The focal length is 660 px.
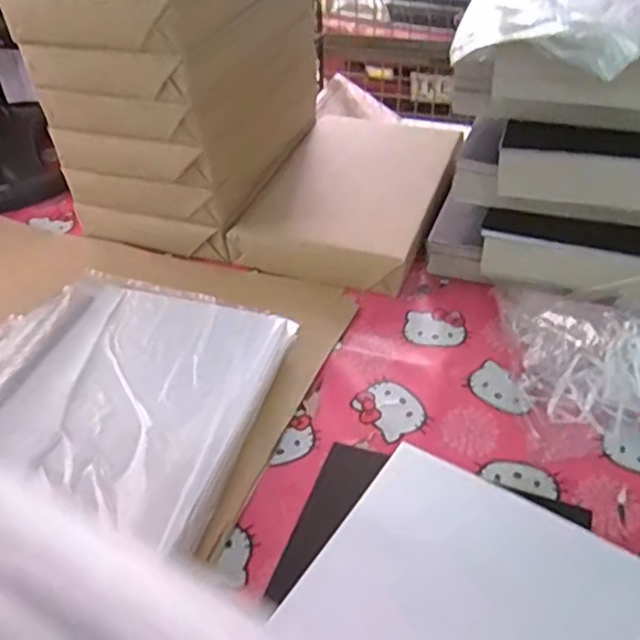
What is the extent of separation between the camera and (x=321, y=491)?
0.634 m

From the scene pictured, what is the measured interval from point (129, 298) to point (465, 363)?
0.432 metres

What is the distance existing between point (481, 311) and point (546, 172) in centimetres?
19.8

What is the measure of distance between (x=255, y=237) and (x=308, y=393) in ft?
0.885

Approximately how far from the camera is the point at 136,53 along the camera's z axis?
79.8 centimetres

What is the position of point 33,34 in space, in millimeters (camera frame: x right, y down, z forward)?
(-368, -367, 846)

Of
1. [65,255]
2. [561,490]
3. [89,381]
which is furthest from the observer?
[65,255]

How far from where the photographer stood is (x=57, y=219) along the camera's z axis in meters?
1.097

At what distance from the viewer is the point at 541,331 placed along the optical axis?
74.0cm

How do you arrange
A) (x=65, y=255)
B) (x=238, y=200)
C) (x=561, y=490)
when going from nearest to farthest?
(x=561, y=490) < (x=238, y=200) < (x=65, y=255)

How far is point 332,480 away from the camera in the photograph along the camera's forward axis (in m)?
0.642

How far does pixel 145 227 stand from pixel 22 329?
0.826 ft

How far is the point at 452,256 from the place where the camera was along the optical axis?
906 millimetres

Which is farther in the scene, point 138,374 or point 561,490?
point 138,374

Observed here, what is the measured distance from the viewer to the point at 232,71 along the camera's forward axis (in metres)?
0.851

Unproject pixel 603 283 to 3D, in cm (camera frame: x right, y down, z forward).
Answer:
(33.5, -4.4, 77.9)

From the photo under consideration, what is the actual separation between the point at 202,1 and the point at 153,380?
17.90 inches

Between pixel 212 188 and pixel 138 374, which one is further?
pixel 212 188

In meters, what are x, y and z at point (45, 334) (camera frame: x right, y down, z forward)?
(-0.323, 0.018, 0.776)

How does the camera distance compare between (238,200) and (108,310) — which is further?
(238,200)

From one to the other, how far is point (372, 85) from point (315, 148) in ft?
3.735

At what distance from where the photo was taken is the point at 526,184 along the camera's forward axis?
75.0cm

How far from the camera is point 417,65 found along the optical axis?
2.059 m
